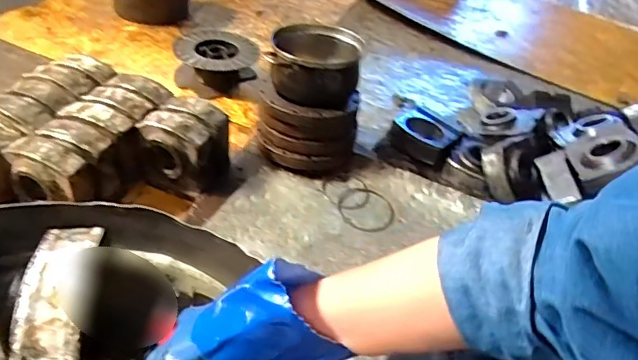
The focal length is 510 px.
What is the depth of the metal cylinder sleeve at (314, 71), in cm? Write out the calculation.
Edge pixels: (264, 57), (361, 57)
Physical size: about 23.6 cm
Size in pixels = 361 - 264 = 97 px
Depth = focal length * physical size / size in pixels = 510 * 23.6 / 97 = 124.1 cm
